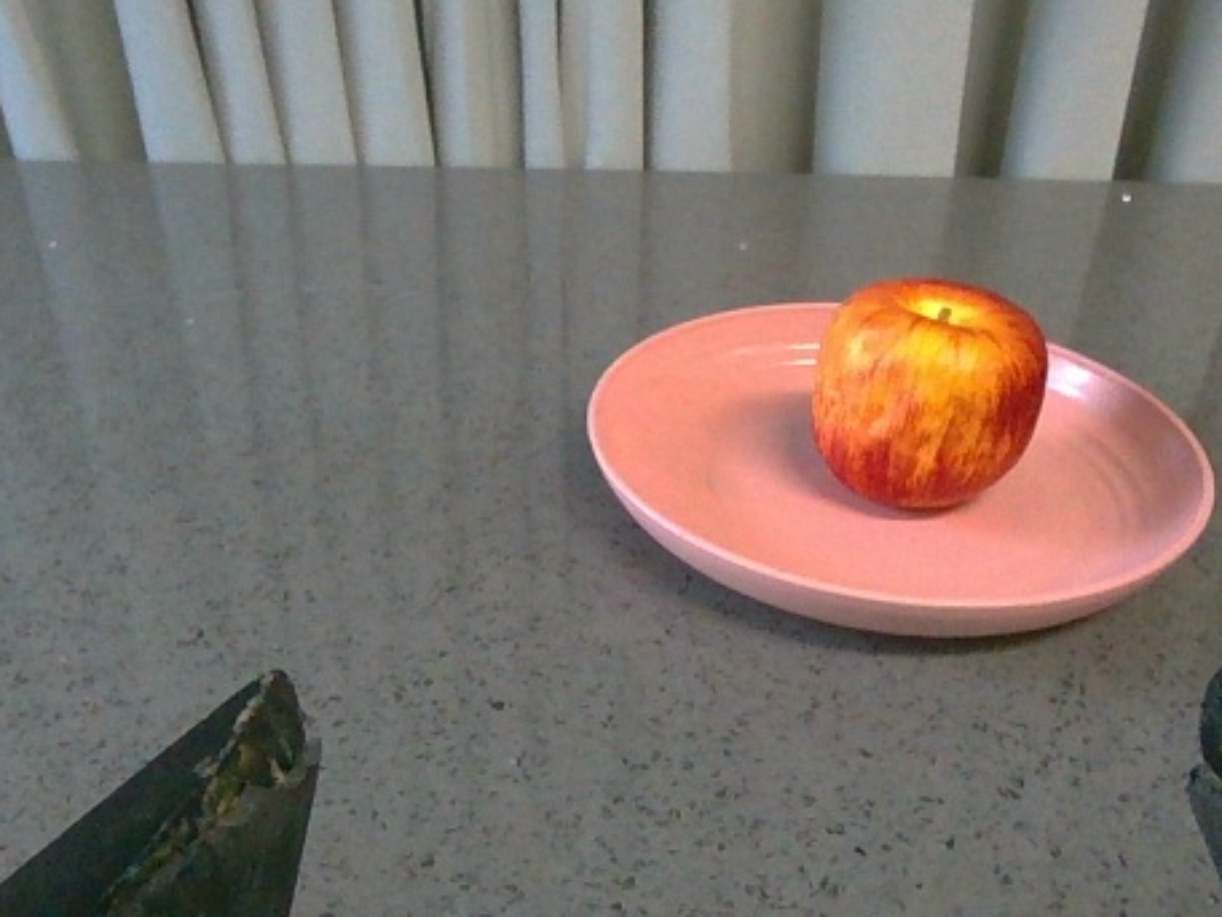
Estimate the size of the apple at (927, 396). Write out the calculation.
True size ≈ 7.0 cm
Endpoints: (909, 509), (947, 281)
Size in pixels = √((947 - 909)² + (509 - 281)²) = 231 px
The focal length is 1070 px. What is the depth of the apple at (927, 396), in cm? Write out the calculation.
Distance = focal length × true size / size in pixels = 1070 × 7.0 / 231 = 32.4 cm
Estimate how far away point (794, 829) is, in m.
0.234
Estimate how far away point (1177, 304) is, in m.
0.529
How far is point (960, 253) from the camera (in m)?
0.590
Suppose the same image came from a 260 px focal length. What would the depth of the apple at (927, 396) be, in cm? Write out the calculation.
Distance = focal length × true size / size in pixels = 260 × 7.0 / 231 = 7.9 cm
